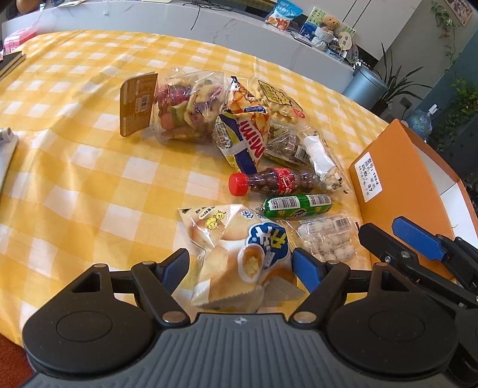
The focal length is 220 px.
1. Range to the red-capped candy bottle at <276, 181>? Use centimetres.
Around 20.6 cm.
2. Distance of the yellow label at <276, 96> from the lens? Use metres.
Around 0.287 m.
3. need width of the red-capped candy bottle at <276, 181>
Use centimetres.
Around 2.7 cm.
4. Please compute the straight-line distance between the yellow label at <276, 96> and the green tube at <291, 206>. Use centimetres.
Around 17.3 cm.
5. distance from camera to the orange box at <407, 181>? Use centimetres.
Around 20.1 cm.
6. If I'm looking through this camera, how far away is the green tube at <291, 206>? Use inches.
Around 8.0 in.
